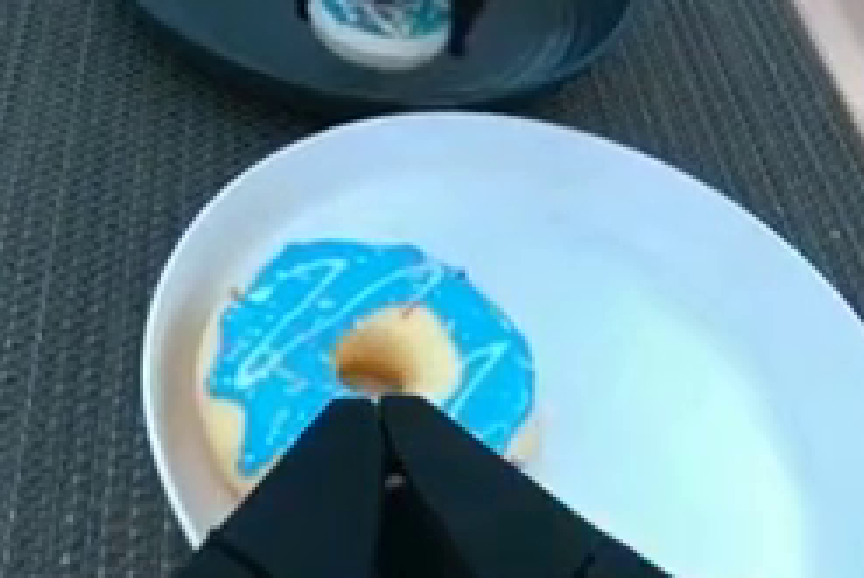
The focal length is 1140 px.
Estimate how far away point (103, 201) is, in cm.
33.3
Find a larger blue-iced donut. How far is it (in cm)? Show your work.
Location: (376, 352)
Endpoints: (204, 373), (524, 336)
Apparent size = √((524 - 204)² + (373 - 336)²) = 322 px
Actual size ≈ 7.7 cm
Depth = focal length × actual size / apparent size = 1140 × 7.7 / 322 = 27.3 cm
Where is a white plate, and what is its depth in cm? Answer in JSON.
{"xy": [729, 422], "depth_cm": 30.0}
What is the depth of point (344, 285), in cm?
28.0
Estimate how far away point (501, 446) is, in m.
0.253
